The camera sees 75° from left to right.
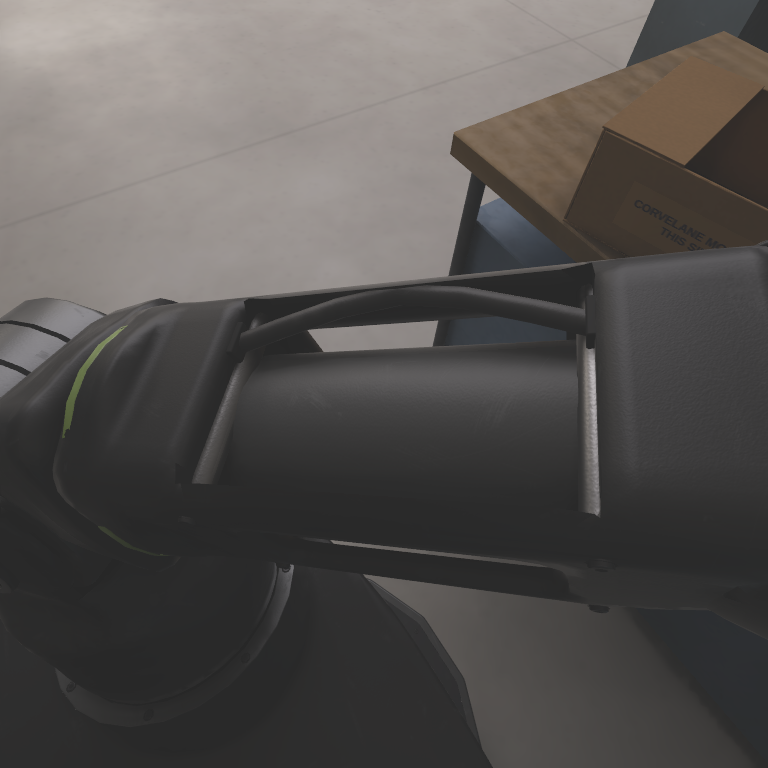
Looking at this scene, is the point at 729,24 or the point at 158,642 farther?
the point at 729,24

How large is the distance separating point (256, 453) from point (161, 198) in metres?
1.96

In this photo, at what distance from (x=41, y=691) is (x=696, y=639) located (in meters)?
1.05

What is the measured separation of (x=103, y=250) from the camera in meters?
1.66

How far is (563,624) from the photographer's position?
1.13 metres

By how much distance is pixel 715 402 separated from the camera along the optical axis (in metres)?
0.09

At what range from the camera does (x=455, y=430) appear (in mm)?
122

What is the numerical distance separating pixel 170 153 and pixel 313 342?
6.990 ft

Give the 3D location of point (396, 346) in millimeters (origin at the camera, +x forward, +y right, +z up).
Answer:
(1517, 38, 114)

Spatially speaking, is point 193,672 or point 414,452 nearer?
point 414,452

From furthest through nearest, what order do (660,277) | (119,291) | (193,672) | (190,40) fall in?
(190,40) > (119,291) > (193,672) > (660,277)

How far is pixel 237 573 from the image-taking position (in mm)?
281

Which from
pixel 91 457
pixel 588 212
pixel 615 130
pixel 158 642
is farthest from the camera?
pixel 588 212

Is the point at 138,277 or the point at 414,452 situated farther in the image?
the point at 138,277

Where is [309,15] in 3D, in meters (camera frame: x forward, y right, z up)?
(2.604, -0.388, 1.920)

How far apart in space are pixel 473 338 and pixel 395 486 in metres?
1.00

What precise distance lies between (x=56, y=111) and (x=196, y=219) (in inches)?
36.23

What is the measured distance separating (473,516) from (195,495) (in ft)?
0.24

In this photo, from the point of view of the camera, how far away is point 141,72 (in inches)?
88.20

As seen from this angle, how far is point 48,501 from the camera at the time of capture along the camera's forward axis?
0.16 metres

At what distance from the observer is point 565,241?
2.259ft

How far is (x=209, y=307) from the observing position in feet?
0.53

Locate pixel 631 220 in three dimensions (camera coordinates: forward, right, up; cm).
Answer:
(60.9, 30.2, 19.9)
